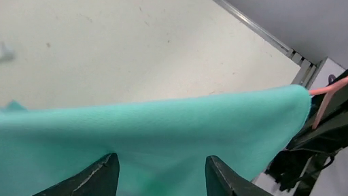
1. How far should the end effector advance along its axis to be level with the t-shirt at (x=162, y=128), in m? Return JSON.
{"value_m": 0.010}
